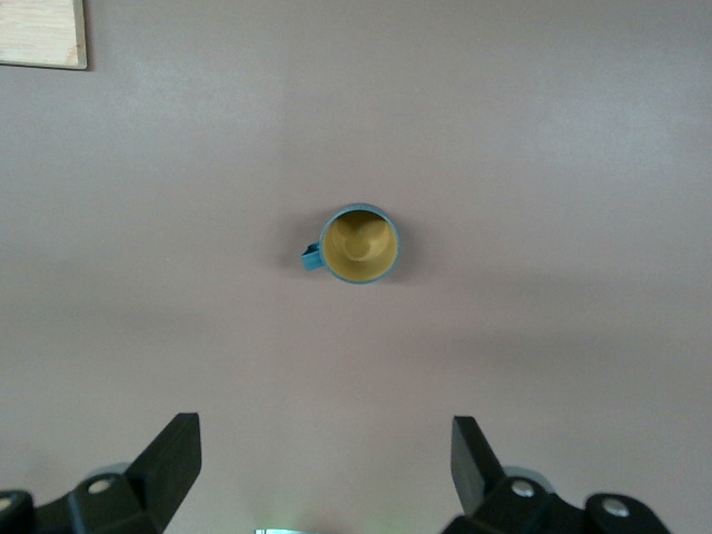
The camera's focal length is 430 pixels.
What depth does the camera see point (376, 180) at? 52.4 centimeters
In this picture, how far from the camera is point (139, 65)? 49.7 centimeters
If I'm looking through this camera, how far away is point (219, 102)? 50.5 centimeters
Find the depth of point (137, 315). 56.8 centimeters
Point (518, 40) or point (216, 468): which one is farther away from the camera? point (216, 468)
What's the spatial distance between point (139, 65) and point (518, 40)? 43.8 centimeters
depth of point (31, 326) 57.4 centimeters
